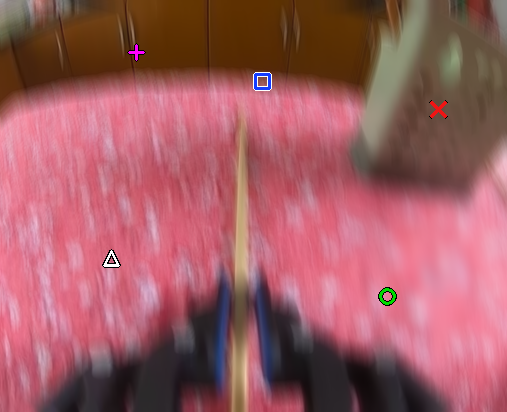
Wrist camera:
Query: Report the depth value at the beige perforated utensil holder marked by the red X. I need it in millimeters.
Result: 138
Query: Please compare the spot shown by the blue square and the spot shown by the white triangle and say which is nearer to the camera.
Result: spot shown by the white triangle
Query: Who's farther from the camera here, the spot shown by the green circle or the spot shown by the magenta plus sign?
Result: spot shown by the magenta plus sign
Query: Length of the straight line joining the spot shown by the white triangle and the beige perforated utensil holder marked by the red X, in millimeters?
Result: 223
